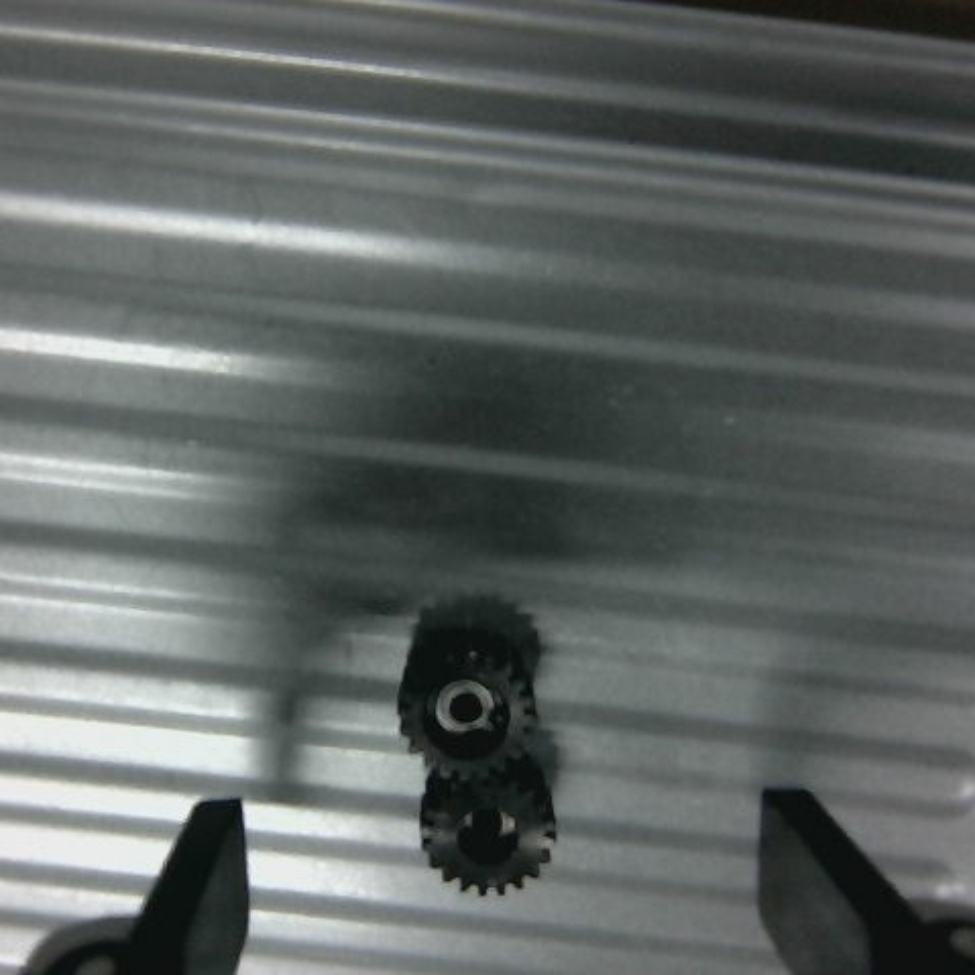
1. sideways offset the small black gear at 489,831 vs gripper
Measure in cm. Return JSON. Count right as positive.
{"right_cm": -0.2}
